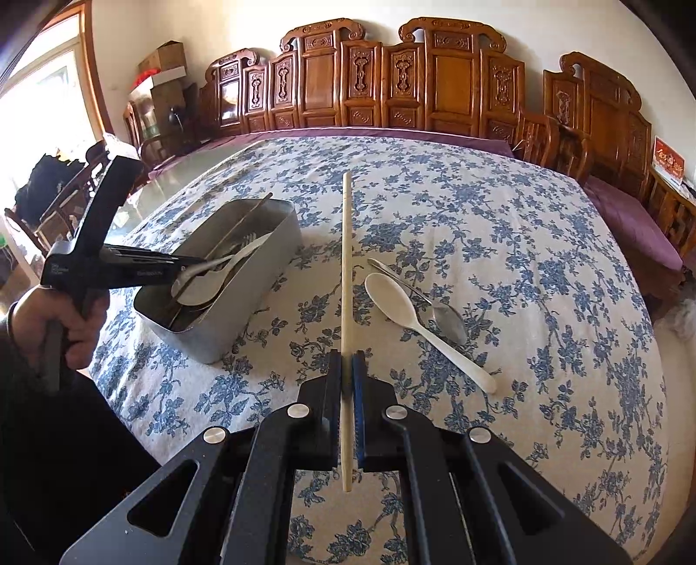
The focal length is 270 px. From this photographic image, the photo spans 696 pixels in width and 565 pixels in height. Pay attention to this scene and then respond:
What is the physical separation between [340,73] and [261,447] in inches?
61.62

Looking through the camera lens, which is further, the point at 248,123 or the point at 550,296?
the point at 248,123

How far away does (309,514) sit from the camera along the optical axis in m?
0.14

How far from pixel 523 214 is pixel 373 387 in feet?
1.38

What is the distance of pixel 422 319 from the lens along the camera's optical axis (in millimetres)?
245

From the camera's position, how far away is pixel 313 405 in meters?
0.08

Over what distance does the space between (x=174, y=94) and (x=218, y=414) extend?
2278 millimetres

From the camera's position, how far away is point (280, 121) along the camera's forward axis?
134.0cm

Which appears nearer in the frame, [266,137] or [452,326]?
[452,326]

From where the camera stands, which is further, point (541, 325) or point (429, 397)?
point (541, 325)

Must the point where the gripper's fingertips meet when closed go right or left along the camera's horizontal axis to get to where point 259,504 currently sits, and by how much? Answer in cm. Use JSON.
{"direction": "left", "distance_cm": 2.0}

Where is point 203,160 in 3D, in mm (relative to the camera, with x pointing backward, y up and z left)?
(-753, 462, 496)

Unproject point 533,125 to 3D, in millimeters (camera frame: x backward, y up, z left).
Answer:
(-635, 597, -667)

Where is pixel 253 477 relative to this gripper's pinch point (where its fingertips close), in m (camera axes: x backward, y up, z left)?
(0.079, -0.008, 0.023)

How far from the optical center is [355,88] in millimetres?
1088

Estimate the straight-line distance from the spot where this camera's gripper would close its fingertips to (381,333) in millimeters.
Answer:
114

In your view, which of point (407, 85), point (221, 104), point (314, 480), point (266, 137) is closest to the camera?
point (314, 480)

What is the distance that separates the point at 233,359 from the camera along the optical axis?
0.23 m

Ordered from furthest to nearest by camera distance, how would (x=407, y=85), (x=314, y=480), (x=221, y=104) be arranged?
(x=221, y=104), (x=407, y=85), (x=314, y=480)

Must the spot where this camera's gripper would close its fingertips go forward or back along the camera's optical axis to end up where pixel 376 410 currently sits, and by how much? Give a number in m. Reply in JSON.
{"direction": "back", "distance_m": 0.050}

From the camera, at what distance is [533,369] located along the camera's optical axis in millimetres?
192

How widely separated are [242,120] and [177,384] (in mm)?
1815

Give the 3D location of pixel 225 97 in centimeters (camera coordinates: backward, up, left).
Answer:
(-136.1, 137.7, 84.4)

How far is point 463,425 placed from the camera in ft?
0.57

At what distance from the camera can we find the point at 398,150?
22.21 inches

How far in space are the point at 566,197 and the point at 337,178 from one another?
0.49 meters

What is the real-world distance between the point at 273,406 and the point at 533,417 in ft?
0.71
